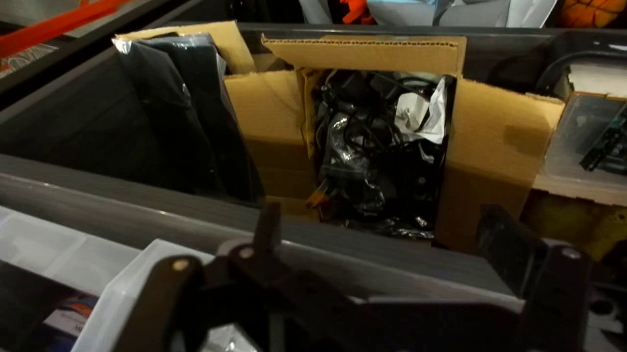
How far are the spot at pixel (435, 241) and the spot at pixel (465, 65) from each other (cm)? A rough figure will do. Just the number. 28
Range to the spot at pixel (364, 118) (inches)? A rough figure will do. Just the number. 19
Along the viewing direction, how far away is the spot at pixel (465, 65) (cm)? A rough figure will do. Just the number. 50
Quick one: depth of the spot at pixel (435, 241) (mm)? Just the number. 598
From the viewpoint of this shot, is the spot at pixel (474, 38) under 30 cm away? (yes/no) No
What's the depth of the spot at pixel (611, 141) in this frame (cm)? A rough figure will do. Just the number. 38
